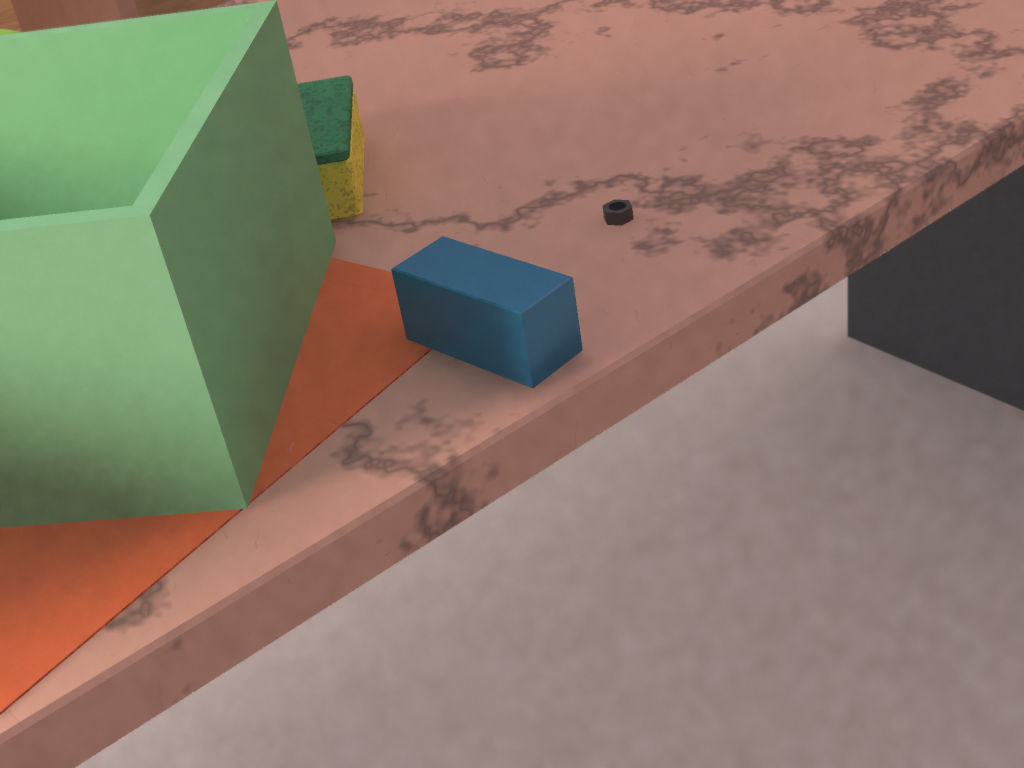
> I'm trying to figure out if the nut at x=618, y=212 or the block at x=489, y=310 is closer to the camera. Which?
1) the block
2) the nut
1
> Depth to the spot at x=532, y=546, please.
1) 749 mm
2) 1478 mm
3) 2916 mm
2
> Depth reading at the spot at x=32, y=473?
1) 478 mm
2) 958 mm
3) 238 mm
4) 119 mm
1
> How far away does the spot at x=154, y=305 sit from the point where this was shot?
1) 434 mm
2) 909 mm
1
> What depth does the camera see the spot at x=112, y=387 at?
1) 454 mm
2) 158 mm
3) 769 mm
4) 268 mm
1
